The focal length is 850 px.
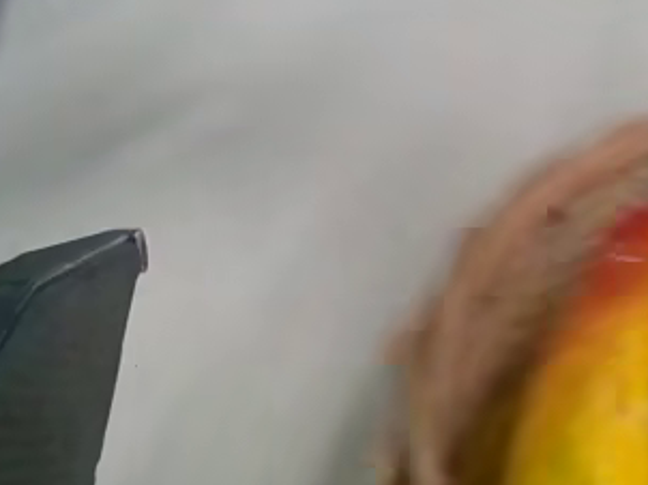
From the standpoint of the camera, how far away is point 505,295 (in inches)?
7.23

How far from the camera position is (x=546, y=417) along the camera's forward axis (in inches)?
6.14

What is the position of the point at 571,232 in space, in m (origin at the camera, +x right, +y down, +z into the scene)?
(0.059, -0.002, 0.197)

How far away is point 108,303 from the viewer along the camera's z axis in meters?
0.094

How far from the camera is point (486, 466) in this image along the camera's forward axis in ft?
0.549

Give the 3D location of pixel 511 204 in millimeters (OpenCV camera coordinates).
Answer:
(42, -8, 188)

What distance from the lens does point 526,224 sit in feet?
0.615

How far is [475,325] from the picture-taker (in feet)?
0.575

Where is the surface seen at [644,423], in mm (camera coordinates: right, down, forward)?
(56, 32, 145)

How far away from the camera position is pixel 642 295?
17.0 cm

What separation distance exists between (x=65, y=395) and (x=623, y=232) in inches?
5.85

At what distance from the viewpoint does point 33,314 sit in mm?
75

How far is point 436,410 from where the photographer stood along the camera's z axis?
15.4 centimetres
